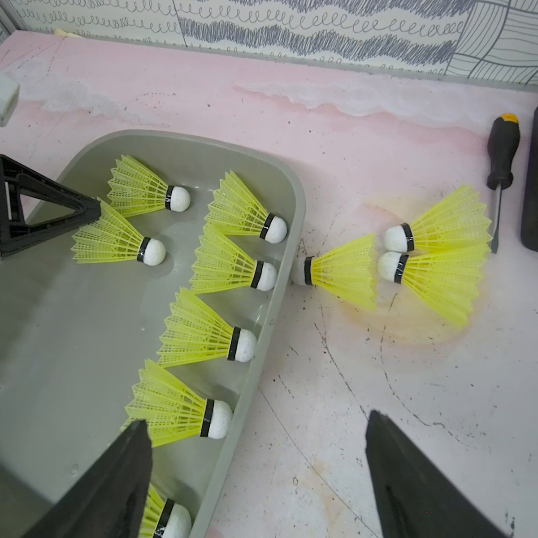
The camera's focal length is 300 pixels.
If a hand at the photo's centre retreats from the shallow grey plastic storage box near (7, 415), does it go left or right?
Right.
On a centred gripper, which side is a bumper pad against the shallow grey plastic storage box near (7, 415) least needed, left or right?
Right.
